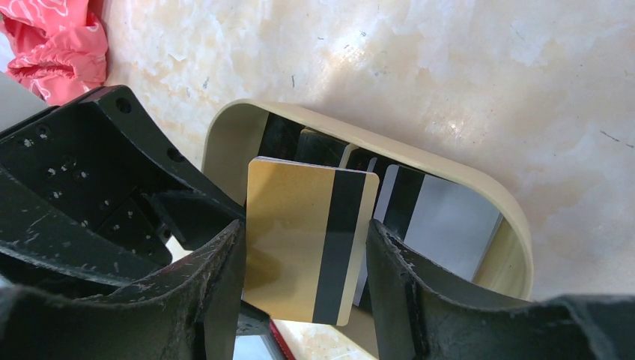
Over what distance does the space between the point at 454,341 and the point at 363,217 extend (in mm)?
86

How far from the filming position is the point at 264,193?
13.8 centimetres

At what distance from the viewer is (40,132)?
13.1 cm

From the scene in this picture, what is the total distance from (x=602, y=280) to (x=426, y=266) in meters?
0.11

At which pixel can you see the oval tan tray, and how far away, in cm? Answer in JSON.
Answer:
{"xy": [449, 176], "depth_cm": 13.1}

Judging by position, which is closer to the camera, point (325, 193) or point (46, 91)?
point (325, 193)

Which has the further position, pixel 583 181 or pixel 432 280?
pixel 583 181

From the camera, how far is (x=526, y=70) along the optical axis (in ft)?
0.47

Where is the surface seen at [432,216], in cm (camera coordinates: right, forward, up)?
(5.5, 15.4, -1.6)

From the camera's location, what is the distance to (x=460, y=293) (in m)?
0.07

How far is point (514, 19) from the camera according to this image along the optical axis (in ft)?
0.47

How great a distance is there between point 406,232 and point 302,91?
0.372 feet

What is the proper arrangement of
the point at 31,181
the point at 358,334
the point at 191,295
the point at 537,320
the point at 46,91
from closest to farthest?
the point at 537,320 → the point at 191,295 → the point at 31,181 → the point at 358,334 → the point at 46,91

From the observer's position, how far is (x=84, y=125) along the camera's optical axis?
0.15 meters

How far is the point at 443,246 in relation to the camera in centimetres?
15.4

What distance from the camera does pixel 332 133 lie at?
159 millimetres

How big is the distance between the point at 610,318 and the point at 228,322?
0.334 feet

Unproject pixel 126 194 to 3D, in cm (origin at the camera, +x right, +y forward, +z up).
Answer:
(-9.7, 16.3, -0.6)
